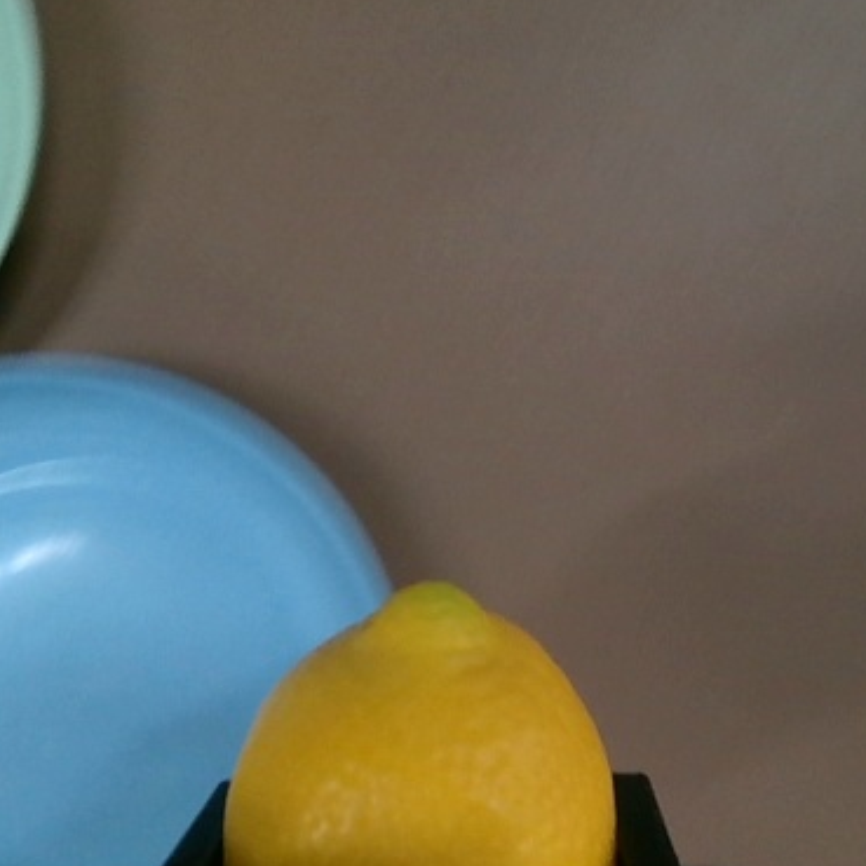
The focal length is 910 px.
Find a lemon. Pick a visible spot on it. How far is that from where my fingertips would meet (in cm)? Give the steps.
Where the fingertips would meet: at (432, 815), depth: about 16.4 cm
Lemon: at (421, 810), depth: about 12.0 cm
Forward = object depth - fingertip depth = 12.0 - 16.4 = -4.4 cm
Right of the fingertips: about 0.1 cm
Down from the fingertips: about -1.7 cm
Distance = sqrt(forward^2 + right^2 + down^2) = sqrt((-4.4)^2 + 0.1^2 + (-1.7)^2) = 4.7 cm
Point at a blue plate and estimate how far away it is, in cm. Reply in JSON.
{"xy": [29, 587], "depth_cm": 27.4}
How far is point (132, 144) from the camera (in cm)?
27.0
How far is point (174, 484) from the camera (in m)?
0.27
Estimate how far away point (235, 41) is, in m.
0.27
